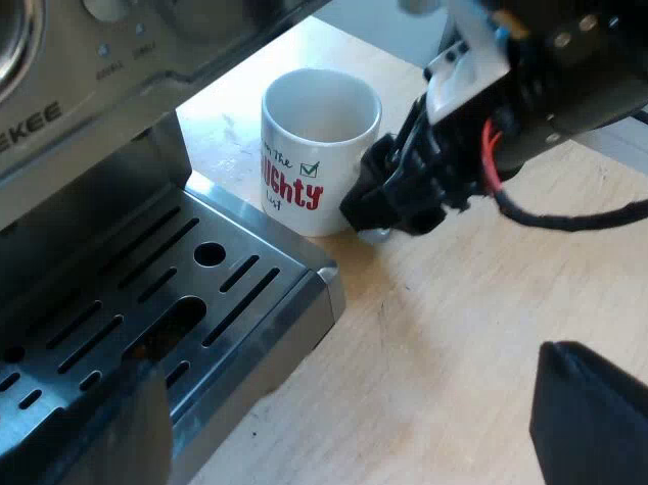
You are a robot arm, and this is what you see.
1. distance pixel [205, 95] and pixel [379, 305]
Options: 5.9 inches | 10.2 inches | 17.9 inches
10.2 inches
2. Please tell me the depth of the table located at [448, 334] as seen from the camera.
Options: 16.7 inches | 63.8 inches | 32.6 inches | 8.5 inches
16.7 inches
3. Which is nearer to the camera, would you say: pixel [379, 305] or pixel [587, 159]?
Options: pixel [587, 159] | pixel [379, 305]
pixel [379, 305]
